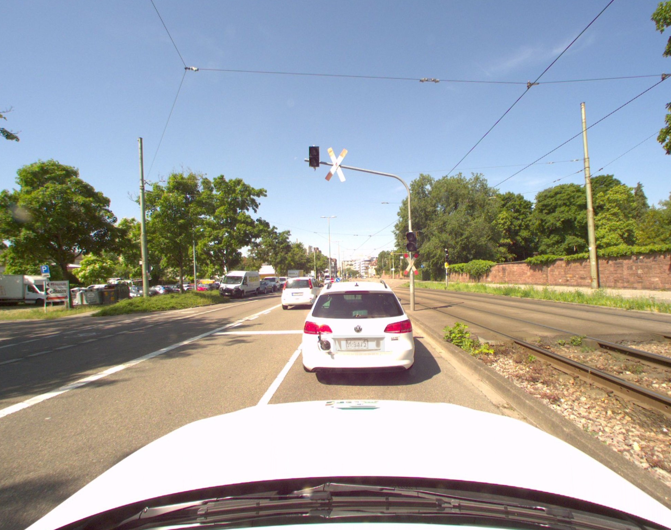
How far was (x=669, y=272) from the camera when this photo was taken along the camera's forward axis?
1472cm

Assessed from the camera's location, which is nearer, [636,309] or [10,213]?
[636,309]

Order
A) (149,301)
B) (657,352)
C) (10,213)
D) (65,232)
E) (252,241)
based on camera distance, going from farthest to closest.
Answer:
(252,241), (65,232), (10,213), (149,301), (657,352)

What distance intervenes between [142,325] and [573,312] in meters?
14.8

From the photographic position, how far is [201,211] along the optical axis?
24729 mm

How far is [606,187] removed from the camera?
77709 mm

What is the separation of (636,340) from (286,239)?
52194 mm

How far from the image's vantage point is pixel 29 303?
3438cm

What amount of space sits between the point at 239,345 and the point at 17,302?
39.6 m

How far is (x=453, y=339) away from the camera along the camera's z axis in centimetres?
668

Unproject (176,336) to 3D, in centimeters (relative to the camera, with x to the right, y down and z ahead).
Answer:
(-441, 197, 939)

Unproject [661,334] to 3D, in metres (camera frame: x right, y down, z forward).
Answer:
(6.75, 1.43, 6.58)

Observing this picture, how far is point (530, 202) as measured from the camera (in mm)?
74764

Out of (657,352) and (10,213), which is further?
(10,213)

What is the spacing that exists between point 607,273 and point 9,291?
50.6 m

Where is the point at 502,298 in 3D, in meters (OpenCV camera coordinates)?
(8.34, 1.68, 16.22)

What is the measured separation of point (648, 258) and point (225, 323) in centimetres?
1976

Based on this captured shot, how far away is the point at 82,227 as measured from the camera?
79.6 ft

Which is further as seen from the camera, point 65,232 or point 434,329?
point 65,232

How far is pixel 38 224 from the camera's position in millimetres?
22496

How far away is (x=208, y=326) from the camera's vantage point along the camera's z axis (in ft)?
36.0

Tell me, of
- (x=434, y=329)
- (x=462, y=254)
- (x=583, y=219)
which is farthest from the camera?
(x=583, y=219)

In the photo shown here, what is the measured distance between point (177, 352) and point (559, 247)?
8695cm
